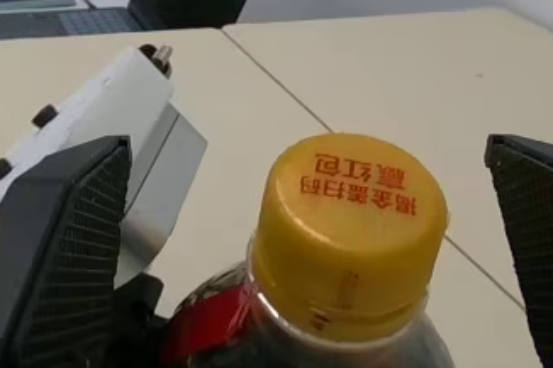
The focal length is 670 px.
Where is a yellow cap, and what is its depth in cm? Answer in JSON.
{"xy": [357, 231], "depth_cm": 8.6}
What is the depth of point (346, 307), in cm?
8.7
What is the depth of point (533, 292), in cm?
8.8
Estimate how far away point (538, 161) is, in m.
0.09
